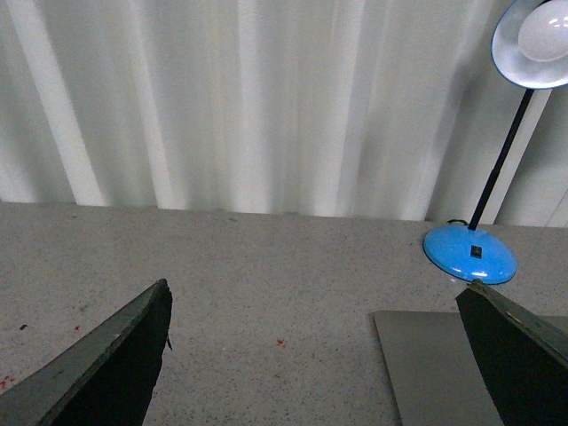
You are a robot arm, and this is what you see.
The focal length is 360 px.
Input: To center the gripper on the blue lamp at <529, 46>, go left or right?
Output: right
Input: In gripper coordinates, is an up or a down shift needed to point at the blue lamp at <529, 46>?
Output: Up.
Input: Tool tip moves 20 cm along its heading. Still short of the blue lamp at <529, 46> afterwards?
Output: Yes.
